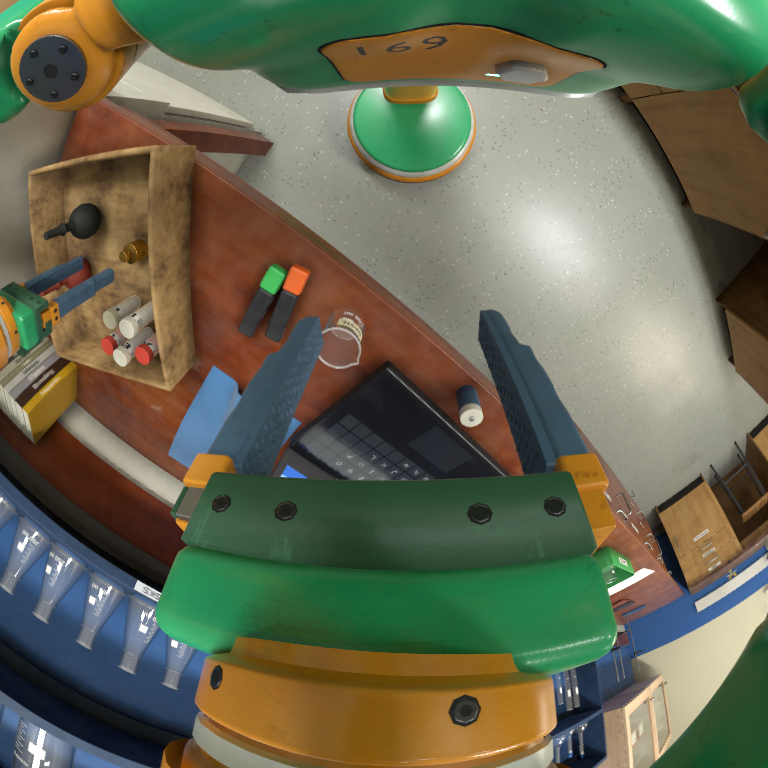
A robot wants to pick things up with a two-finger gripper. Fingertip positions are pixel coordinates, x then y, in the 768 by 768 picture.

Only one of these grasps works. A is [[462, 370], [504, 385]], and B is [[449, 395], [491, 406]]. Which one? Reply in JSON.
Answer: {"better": "B", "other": "misses"}

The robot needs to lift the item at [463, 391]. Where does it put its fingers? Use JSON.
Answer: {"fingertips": [[450, 409], [486, 401]]}

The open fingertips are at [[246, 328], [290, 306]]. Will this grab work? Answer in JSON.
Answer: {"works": false, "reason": "too_narrow"}

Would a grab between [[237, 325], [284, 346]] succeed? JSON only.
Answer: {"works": false, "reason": "off_balance"}

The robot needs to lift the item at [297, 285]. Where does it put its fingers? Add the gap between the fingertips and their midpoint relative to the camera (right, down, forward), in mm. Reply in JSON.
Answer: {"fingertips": [[251, 288], [300, 315]], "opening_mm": 79, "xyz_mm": [-146, -111, 418]}

